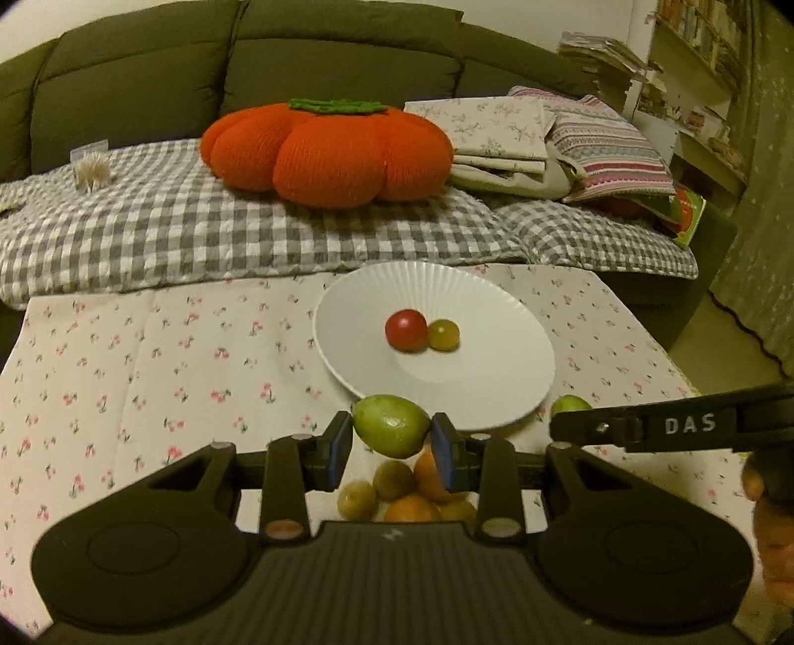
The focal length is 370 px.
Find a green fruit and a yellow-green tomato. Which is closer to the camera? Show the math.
Green fruit: pixel (391, 425), depth ≈ 14.7 cm
Yellow-green tomato: pixel (443, 335), depth ≈ 33.8 cm
Compare the depths: 14.7 < 33.8
Closer to the camera: green fruit
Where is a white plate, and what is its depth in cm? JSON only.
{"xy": [501, 397], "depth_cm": 28.6}
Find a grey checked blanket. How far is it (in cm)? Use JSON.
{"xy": [148, 232], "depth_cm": 34.8}
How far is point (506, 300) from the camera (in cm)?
37.1
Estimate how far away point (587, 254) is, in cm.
54.2
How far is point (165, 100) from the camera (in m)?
0.612
